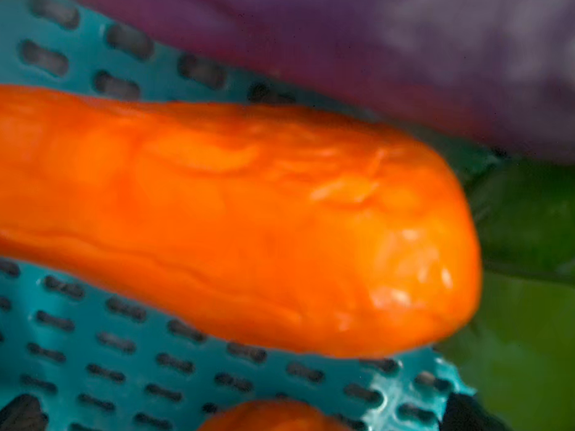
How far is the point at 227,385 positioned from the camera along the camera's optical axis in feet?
0.359

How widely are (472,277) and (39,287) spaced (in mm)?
93

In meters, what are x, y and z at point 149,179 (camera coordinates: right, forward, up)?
(-0.020, 0.058, 0.005)

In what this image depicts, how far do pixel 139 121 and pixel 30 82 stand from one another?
1.58 inches

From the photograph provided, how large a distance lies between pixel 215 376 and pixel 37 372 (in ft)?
0.150

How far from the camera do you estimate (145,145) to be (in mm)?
58

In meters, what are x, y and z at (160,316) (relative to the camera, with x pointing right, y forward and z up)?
(-0.032, 0.101, -0.023)

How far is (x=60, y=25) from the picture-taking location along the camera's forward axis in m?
0.078

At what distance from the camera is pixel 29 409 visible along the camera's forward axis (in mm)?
87

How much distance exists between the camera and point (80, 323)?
0.100m

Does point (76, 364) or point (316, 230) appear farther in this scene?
point (76, 364)

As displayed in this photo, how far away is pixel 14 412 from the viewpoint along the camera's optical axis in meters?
0.082

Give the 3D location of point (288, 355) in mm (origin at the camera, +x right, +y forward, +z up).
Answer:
(0, 107, -32)

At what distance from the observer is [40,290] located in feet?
0.316

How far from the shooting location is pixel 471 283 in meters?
0.063

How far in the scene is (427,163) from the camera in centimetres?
6.4

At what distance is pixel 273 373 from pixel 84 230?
0.219ft

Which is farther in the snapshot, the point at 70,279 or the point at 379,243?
the point at 70,279

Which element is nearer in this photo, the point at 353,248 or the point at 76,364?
the point at 353,248

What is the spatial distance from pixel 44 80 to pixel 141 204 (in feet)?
0.148

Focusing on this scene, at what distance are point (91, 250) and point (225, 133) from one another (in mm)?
26
